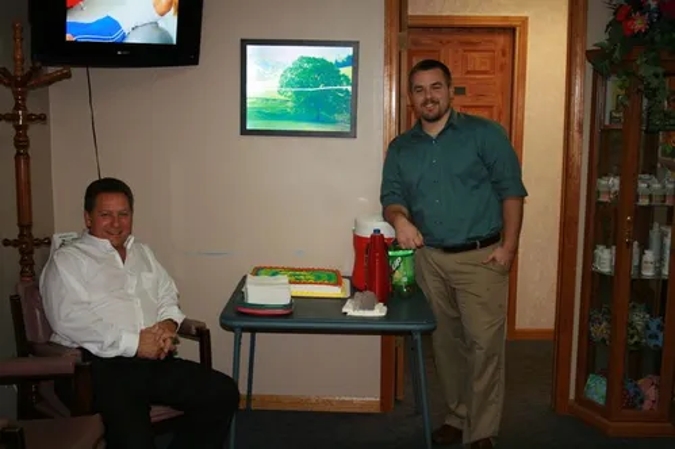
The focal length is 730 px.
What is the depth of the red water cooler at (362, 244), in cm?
302.1
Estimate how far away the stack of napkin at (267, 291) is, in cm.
267.4
